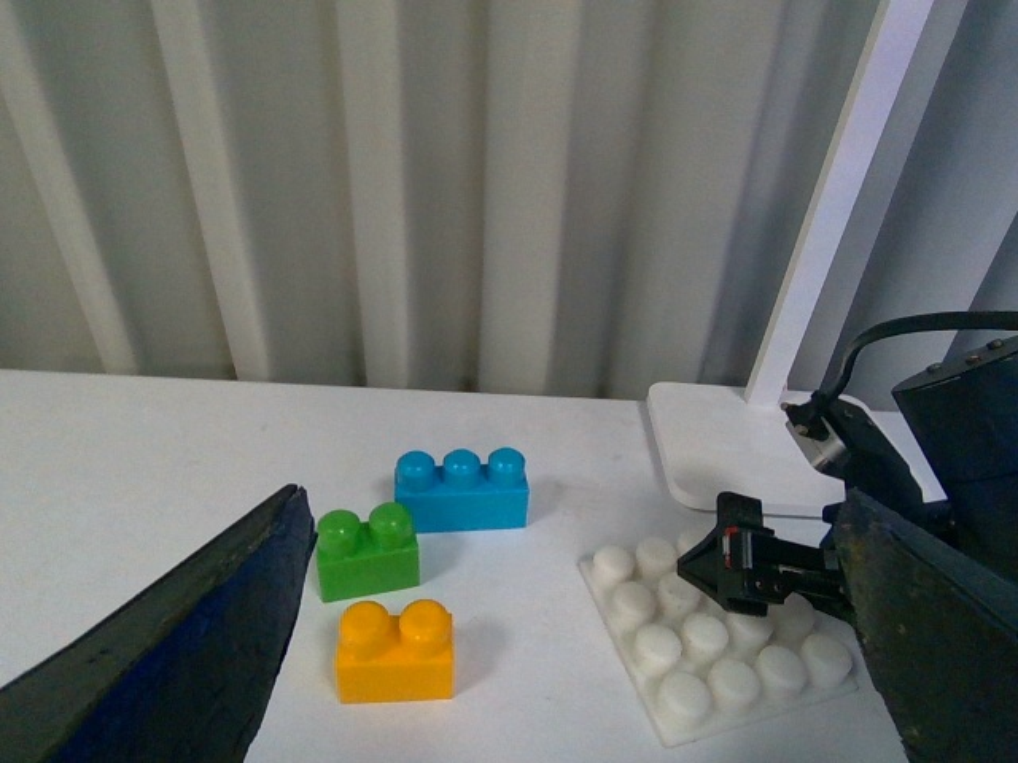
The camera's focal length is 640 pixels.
Q: How wide does the yellow block near (393, 658) measure? Round it. Tell me briefly.
A: Something like 6 cm.
Q: camera to the yellow block near (393, 658) distance pls
Round it. Tell me briefly.
A: 34 cm, roughly.
